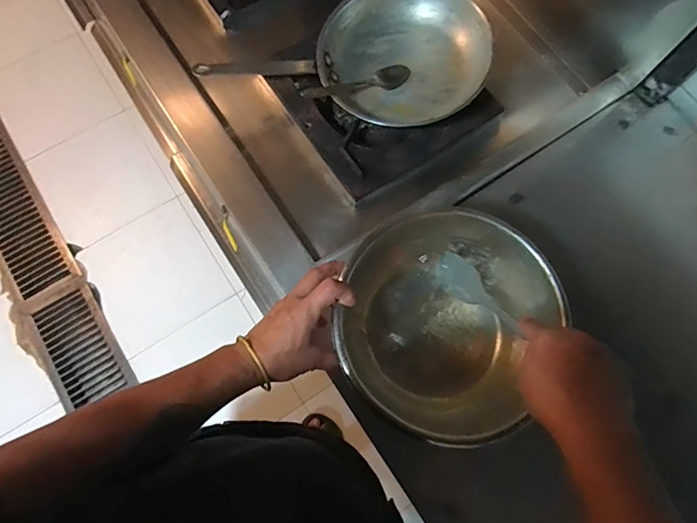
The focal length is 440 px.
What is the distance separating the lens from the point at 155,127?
94.1 cm

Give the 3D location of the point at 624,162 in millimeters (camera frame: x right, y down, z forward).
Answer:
(512, -183, 806)

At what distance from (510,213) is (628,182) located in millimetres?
321

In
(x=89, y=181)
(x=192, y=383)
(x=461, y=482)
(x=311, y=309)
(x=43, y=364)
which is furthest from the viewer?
(x=89, y=181)

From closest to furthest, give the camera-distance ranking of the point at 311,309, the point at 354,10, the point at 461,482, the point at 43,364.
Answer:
the point at 311,309 → the point at 461,482 → the point at 354,10 → the point at 43,364

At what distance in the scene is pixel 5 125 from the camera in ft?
4.92

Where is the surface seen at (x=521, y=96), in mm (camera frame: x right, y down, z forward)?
(317, -303, 797)

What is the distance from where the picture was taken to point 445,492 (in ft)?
1.79

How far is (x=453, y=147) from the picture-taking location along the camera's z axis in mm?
719

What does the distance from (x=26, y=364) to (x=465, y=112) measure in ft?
4.49

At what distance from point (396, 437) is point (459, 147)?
0.47 m

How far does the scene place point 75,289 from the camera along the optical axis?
1339 mm

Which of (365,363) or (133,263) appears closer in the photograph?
(365,363)

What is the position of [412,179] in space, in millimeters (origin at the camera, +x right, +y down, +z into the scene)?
(106, -135, 716)

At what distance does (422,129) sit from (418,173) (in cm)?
7.4

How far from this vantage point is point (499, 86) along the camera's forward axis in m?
0.80

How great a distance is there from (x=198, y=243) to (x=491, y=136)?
987 millimetres

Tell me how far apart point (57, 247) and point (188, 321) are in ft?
1.50

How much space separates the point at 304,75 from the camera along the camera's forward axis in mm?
684

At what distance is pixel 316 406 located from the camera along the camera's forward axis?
1276 mm

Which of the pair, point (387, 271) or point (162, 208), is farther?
point (162, 208)

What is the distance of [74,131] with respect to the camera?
59.11 inches
